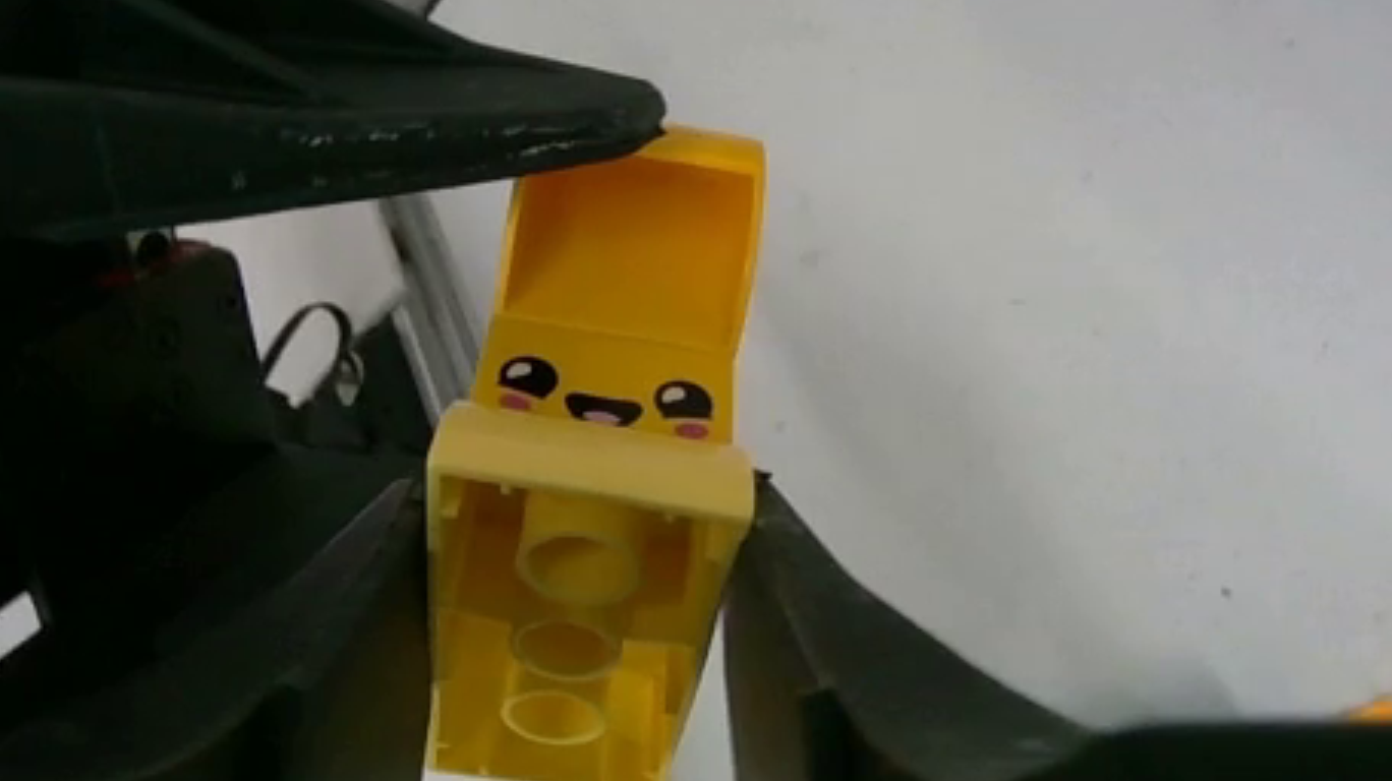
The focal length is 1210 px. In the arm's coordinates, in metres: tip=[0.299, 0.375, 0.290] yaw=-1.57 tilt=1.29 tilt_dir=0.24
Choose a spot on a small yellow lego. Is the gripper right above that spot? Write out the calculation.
Small yellow lego: pixel (593, 480)
Spot straight below the gripper: (1202, 636)
Error right in the picture ≈ 0.016 m (as if seen from straight overhead; perspective puts the point's pixel left of the landing spot)
Error up in the picture ≈ -0.003 m
Picture right, in the arm's axes = (cos(yaw), sin(yaw)) = (cos(-1.57), sin(-1.57)) = (0.001, -1.000)
Picture up, in the arm's axes = (-sin(yaw), cos(yaw)) = (1.000, 0.001)
Move = error right × picture right + error up × picture up = 0.016 × (0.001, -1.000) + (-0.003) × (1.000, 0.001) = (-0.003, -0.016) m
Target = tip + move = (0.299, 0.375) + (-0.003, -0.016) = (0.296, 0.359) m
Distance to move = √((-0.003)² + (-0.016)²) = 0.016 m
Lined up (within 0.02 m)? 0.016 < 0.02, so yes
